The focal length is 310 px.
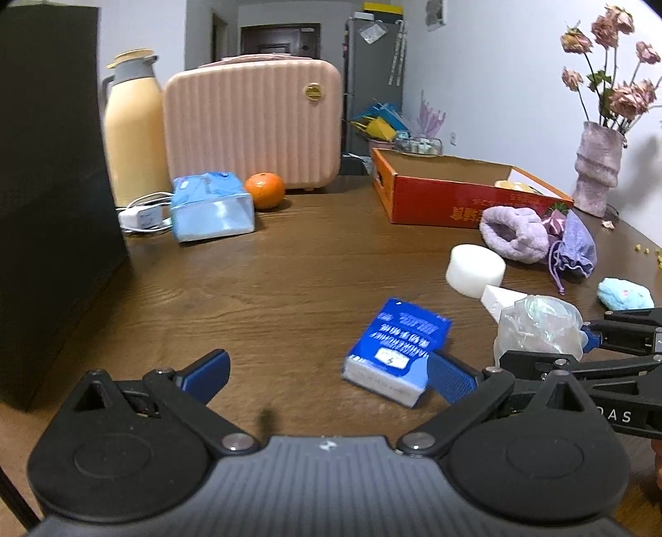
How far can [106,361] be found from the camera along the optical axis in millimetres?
196

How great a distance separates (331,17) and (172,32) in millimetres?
2708

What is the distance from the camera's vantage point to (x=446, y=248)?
367 millimetres

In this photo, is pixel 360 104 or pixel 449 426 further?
pixel 360 104

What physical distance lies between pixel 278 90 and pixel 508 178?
513 millimetres

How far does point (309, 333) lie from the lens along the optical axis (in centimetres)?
24.0

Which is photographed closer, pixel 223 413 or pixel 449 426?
pixel 449 426

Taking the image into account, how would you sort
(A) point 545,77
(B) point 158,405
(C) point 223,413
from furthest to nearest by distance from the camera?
(A) point 545,77 > (C) point 223,413 > (B) point 158,405

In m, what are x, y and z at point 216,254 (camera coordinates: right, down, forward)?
(-0.131, -0.025, 0.341)

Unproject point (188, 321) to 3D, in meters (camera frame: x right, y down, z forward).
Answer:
(-0.121, 0.040, 0.245)

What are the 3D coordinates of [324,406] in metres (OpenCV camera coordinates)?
(-0.003, 0.082, 0.183)

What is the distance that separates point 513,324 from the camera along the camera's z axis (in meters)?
0.167

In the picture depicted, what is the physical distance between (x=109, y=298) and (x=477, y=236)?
1.528 feet

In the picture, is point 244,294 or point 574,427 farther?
point 244,294

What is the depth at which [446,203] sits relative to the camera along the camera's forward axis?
0.398 m

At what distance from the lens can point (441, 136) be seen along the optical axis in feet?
6.337

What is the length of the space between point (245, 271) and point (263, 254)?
1.49 inches

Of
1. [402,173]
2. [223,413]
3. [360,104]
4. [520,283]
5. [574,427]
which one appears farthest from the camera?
[360,104]

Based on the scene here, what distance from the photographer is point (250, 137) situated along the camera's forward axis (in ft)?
1.495

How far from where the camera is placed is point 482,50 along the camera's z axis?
1213mm

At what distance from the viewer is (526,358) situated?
0.503ft

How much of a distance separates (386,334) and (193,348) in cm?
14.5

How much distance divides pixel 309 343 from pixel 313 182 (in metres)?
0.353
